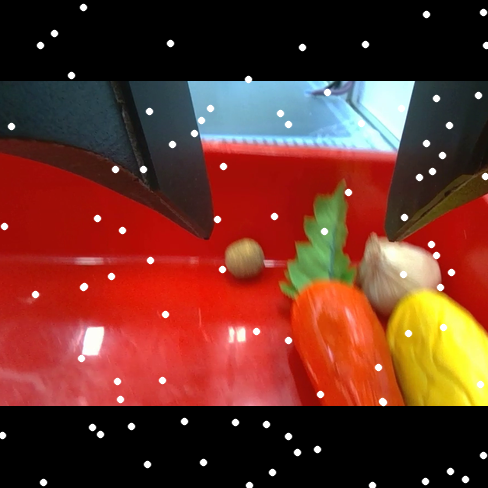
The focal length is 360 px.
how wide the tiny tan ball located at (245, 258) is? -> Approximately 24 millimetres.
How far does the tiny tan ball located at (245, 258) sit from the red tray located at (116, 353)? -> roughly 86 millimetres
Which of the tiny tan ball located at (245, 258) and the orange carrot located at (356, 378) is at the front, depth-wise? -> the orange carrot
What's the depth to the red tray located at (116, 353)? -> Roughly 176 millimetres from the viewpoint.
